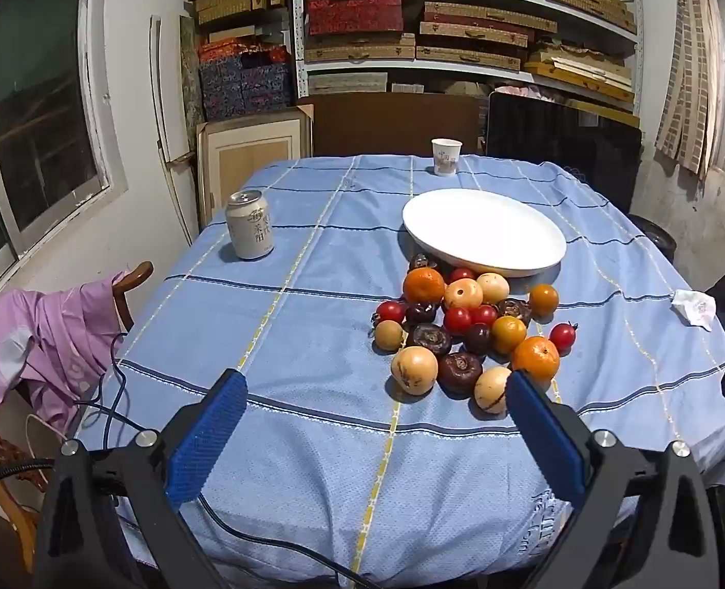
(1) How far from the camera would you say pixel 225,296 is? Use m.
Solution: 0.380 m.
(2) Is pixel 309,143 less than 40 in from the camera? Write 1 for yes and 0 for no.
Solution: 0
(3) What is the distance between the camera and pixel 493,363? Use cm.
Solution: 28.8 cm.
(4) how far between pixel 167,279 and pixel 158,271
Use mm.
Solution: 1192 mm.
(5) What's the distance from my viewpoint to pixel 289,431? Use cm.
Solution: 23.8 cm.
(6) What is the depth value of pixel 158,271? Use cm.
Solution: 134.2 cm.
